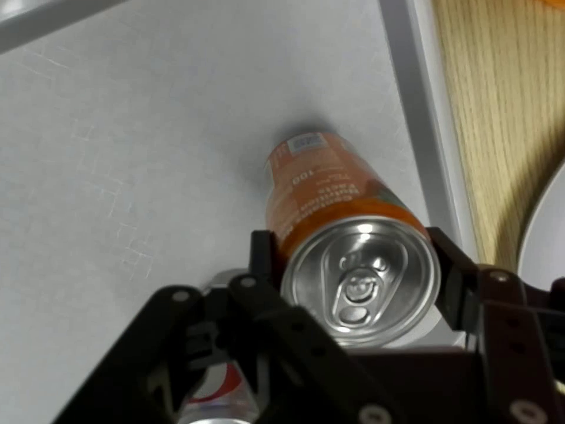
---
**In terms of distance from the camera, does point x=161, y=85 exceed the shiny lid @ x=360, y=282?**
yep

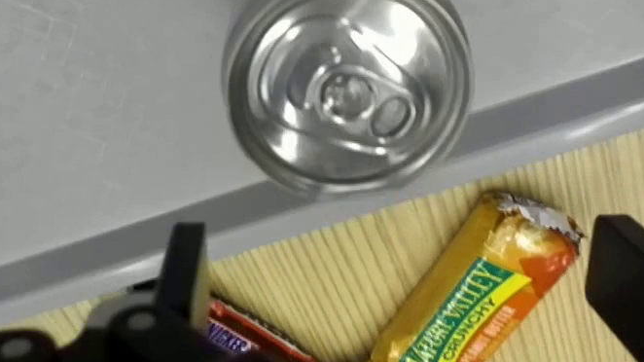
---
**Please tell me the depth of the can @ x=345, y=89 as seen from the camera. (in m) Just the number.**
0.154

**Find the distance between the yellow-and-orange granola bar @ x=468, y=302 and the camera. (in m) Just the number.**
0.297

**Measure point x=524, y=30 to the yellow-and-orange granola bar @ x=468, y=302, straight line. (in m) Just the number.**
0.110

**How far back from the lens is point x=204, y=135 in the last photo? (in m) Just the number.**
0.275

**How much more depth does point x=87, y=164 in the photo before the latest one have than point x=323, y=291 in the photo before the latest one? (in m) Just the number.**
0.090

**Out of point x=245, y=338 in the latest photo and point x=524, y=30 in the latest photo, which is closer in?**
point x=524, y=30 in the latest photo

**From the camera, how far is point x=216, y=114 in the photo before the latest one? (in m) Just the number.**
0.233

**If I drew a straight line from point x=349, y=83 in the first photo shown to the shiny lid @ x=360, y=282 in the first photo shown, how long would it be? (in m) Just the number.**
0.124

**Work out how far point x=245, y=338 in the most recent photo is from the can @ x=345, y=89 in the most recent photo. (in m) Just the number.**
0.188

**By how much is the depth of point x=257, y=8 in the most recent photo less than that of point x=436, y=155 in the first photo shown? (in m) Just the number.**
0.095

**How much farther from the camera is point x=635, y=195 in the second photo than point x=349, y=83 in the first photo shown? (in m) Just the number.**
0.076

